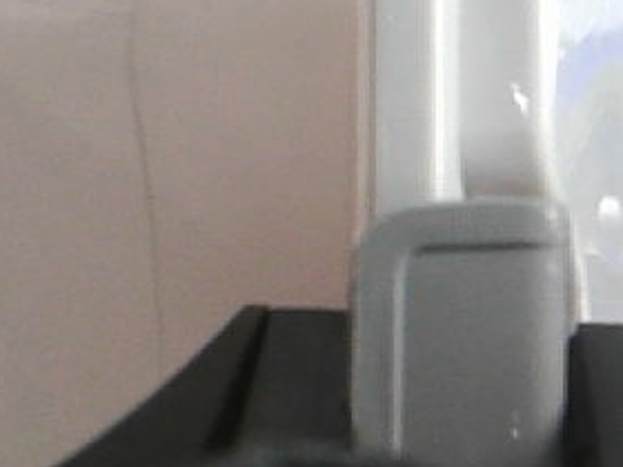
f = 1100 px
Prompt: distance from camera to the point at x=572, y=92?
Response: I'd say 131 millimeters.

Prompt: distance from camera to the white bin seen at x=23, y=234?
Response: I'd say 161 millimeters.

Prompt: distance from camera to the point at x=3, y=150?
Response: I'd say 163 millimeters.

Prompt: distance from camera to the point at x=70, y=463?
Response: I'd say 87 millimeters.

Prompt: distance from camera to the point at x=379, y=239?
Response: I'd say 100 millimeters.

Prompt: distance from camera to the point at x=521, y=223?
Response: I'd say 98 millimeters.

